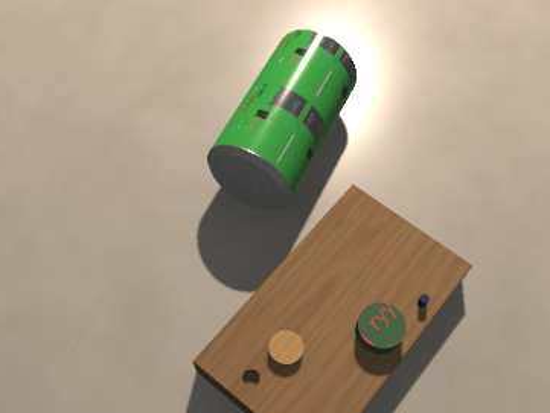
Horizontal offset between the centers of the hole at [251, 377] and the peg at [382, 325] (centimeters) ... 9 cm
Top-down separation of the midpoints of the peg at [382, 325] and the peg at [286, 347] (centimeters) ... 6 cm
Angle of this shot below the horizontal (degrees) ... 60°
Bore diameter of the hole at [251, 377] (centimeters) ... 1 cm
